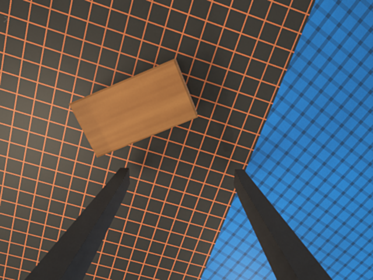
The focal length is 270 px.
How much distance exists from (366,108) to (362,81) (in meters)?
0.017

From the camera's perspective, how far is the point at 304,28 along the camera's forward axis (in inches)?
5.94

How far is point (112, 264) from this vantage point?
0.629ft

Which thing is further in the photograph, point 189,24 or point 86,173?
point 86,173

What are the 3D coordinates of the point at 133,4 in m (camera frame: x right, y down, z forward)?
(-0.028, -0.073, 0.146)

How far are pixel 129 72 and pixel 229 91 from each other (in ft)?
0.194

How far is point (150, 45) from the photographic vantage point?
0.152 metres

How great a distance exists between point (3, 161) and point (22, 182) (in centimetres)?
1.7

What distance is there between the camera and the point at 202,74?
0.157 meters

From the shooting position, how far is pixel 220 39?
152mm

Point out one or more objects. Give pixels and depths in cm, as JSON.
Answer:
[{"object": "block", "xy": [135, 108], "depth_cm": 13.5}]

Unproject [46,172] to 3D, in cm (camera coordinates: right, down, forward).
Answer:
(-8.9, 2.1, 17.2)

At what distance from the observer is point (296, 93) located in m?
0.161

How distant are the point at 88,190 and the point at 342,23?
180mm

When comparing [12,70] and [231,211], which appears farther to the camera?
[231,211]

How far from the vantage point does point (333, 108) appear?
16.4 centimetres

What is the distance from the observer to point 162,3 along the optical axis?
146 mm

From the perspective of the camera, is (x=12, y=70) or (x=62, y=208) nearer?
(x=12, y=70)
